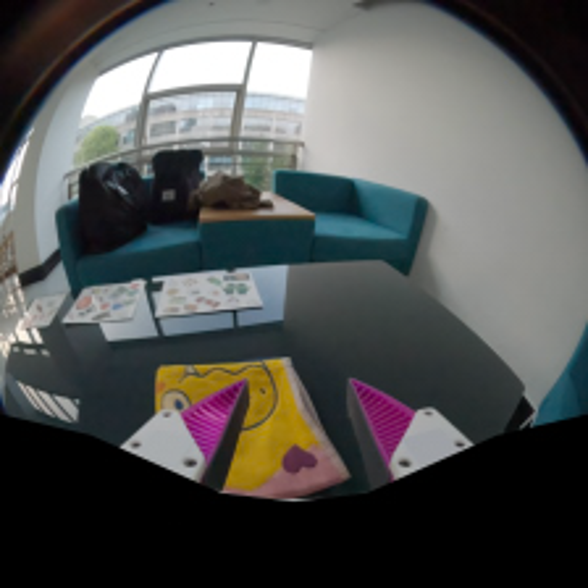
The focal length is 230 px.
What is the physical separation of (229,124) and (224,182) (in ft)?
7.32

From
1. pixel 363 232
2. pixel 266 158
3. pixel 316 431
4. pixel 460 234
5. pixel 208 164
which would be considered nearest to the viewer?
pixel 316 431

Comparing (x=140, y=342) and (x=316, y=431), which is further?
(x=140, y=342)

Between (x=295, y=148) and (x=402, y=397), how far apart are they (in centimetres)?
304.0

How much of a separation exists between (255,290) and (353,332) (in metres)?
0.22

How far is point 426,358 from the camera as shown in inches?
13.35

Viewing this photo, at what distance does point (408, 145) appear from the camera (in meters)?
1.02

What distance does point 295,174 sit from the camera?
140.0 centimetres

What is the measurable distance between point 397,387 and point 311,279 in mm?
326

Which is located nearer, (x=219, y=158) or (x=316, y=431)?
(x=316, y=431)

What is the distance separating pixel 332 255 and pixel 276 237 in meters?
0.28

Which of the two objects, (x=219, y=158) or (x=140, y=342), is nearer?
(x=140, y=342)

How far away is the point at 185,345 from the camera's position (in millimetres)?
322

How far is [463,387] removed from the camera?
27.8 cm

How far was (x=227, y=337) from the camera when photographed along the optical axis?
35.1 centimetres

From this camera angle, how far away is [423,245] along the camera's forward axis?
1.10 metres

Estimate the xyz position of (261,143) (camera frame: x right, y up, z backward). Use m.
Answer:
(-0.416, 1.877, -2.406)

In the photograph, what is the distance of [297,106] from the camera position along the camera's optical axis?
223.5 centimetres

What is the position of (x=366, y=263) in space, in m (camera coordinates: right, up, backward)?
(0.217, 0.089, -0.669)

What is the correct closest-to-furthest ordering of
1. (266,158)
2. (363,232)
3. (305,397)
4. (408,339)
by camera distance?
(305,397), (408,339), (363,232), (266,158)

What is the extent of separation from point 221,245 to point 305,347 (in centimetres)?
61.2

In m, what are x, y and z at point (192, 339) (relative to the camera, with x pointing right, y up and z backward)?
(-0.161, -0.074, -0.335)

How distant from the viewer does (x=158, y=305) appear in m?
0.40
